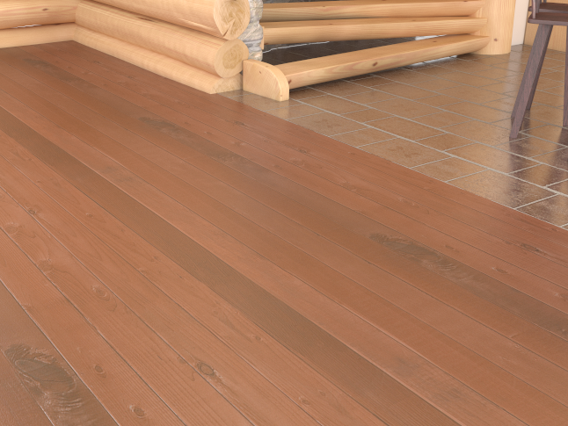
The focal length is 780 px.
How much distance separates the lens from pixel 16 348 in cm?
306

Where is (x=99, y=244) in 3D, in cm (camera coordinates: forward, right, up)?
(395, -94, -16)

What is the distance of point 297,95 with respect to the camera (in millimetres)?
6801

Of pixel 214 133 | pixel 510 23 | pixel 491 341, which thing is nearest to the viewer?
pixel 491 341

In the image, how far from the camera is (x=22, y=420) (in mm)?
2653

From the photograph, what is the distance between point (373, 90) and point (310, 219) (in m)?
3.00

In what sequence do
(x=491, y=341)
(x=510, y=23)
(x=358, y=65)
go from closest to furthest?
1. (x=491, y=341)
2. (x=358, y=65)
3. (x=510, y=23)

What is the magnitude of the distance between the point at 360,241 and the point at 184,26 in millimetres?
4001

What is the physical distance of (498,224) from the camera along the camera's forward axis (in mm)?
4314

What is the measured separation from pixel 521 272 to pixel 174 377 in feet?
5.91

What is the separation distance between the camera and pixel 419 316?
338cm

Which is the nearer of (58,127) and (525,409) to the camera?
(525,409)

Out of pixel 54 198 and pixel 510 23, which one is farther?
pixel 510 23

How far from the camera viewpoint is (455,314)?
3.41 metres

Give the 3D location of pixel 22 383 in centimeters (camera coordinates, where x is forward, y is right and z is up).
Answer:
(285, -97, -63)

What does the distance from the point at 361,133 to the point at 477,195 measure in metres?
1.32

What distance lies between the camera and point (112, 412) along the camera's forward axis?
2.71 m

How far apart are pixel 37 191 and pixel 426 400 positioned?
278 centimetres

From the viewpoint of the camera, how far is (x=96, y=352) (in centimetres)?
305

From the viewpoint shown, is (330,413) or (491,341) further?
(491,341)

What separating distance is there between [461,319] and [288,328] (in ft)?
2.43

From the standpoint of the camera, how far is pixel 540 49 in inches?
217

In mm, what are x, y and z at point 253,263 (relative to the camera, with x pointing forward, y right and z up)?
(3798, -149, -248)
